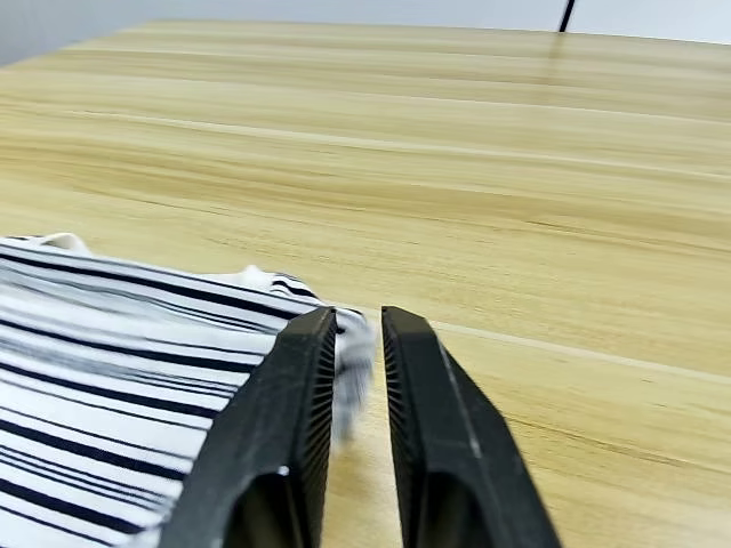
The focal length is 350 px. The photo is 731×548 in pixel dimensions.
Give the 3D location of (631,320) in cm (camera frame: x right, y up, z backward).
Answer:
(13.7, -1.3, -17.8)

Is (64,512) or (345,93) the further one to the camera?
(345,93)

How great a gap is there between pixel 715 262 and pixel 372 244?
20.6cm

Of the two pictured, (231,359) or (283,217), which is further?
(283,217)

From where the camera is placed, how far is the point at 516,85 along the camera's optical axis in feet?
1.39

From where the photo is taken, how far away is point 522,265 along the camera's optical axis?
0.688 feet

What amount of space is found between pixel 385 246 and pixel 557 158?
18.8 centimetres

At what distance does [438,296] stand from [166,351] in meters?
0.14

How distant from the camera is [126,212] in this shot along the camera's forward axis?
259mm

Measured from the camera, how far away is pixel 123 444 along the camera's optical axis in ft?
0.44

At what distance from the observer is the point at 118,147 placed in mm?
335

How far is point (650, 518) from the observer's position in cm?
11.9

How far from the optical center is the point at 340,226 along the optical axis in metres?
0.24

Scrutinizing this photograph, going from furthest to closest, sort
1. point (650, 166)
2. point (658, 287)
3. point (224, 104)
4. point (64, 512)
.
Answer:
point (224, 104), point (650, 166), point (658, 287), point (64, 512)

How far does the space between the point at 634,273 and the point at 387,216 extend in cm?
15.4

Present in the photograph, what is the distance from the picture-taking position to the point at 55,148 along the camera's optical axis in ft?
1.11

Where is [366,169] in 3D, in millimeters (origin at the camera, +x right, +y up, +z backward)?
(2, 106, -294)

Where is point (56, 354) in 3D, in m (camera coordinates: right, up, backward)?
(-0.145, -0.028, -0.163)

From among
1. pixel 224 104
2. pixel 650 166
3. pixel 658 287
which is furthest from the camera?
pixel 224 104

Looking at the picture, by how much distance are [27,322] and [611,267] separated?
0.32 meters

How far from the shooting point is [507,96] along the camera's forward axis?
15.74 inches

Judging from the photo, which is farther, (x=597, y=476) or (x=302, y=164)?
(x=302, y=164)

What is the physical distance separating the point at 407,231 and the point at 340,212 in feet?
0.17
